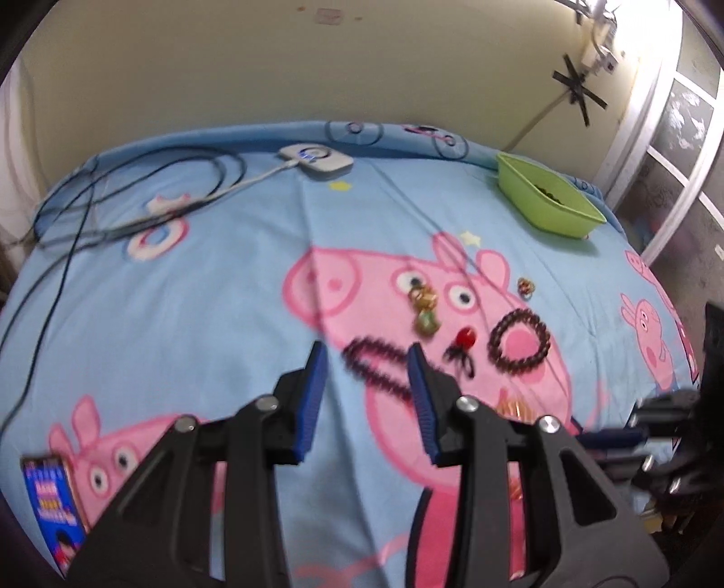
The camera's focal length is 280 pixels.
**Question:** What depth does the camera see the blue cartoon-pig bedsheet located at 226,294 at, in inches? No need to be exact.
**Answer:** 7 in

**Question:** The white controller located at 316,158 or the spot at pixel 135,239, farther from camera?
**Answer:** the white controller located at 316,158

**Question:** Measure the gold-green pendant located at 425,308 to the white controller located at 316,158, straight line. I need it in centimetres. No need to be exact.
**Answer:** 24 cm

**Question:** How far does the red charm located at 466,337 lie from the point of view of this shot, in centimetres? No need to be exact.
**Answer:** 19 cm

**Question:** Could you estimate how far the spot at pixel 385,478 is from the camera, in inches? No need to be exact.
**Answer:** 5 in

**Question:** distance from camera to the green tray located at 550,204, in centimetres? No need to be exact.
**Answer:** 29 cm

